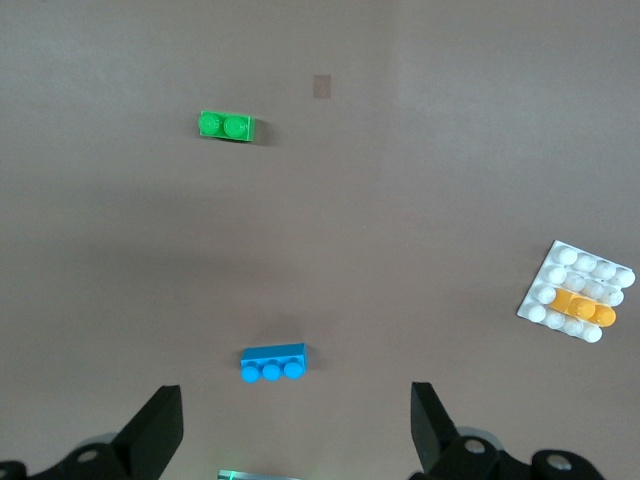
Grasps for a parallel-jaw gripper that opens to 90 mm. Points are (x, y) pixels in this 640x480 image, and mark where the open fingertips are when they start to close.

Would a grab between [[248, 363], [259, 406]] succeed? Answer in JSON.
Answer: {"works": false, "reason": "finger_hits_object"}

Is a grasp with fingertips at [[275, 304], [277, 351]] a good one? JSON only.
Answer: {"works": false, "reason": "finger_hits_object"}

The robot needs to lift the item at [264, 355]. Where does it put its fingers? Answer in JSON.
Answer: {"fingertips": [[274, 337], [276, 382]]}

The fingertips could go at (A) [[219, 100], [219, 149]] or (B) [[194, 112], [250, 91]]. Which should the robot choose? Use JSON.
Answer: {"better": "A", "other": "slips"}

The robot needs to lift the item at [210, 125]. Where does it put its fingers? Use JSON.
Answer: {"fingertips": [[227, 146], [230, 107]]}

